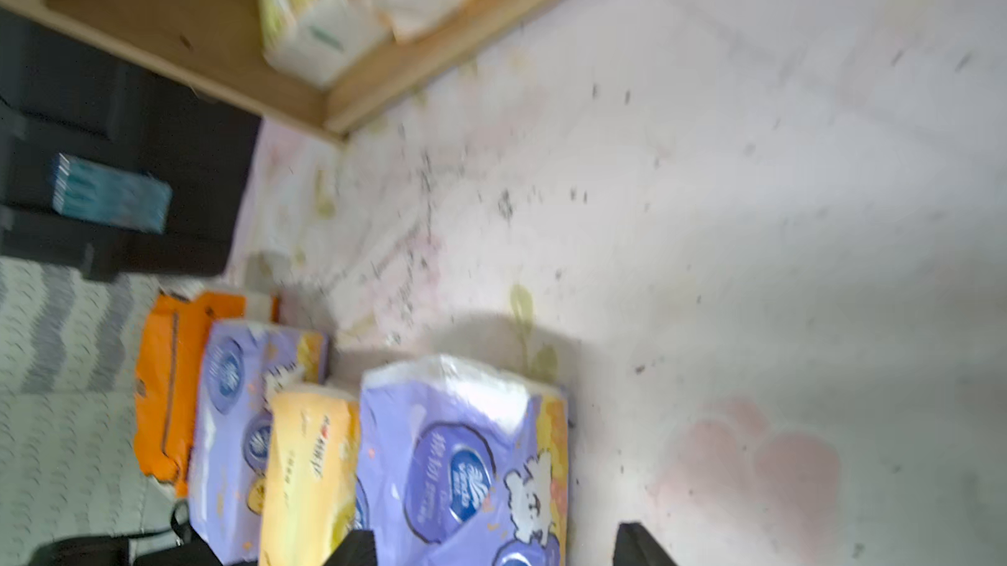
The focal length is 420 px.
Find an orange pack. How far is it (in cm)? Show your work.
Pixel: (180, 320)
Opposite edges: (141, 468), (213, 292)
Apparent span = √((213 - 141)² + (468 - 292)²) = 190 px
Actual span ≈ 15.0 cm
Depth = focal length × actual span / apparent span = 420 × 15.0 / 190 = 33.2 cm
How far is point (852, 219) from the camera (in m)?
0.126
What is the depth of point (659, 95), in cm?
16.8
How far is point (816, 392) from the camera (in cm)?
12.8
